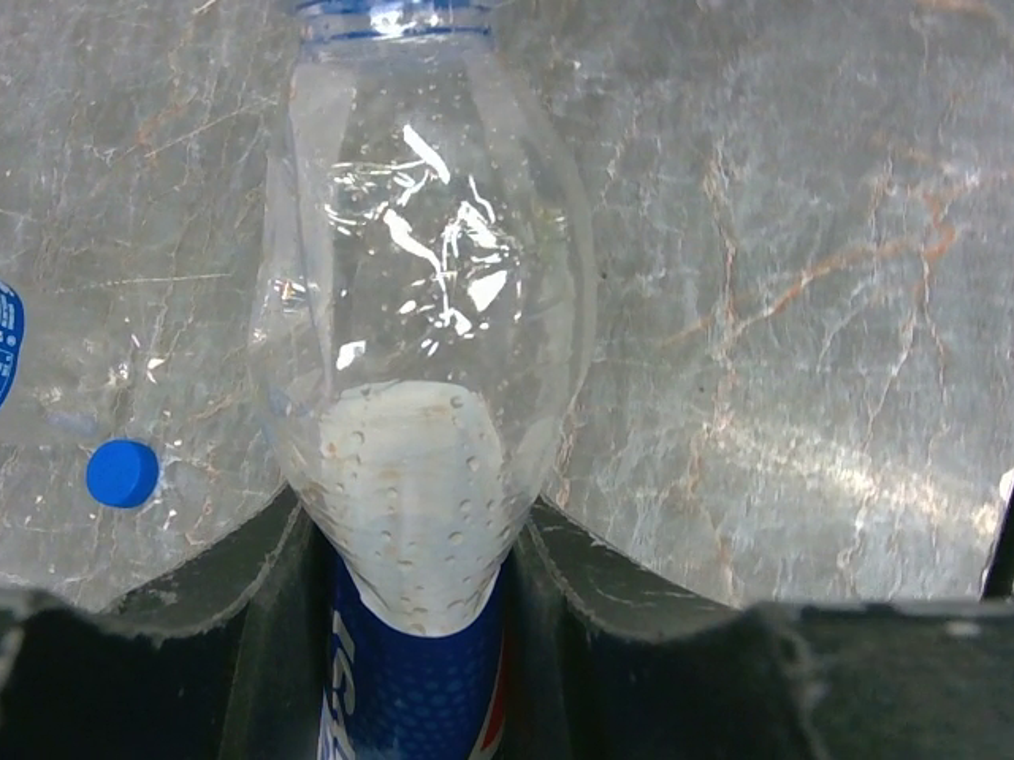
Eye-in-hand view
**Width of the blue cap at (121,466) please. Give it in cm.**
Somewhere near 3.2 centimetres.

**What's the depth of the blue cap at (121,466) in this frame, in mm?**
Somewhere near 301 millimetres.

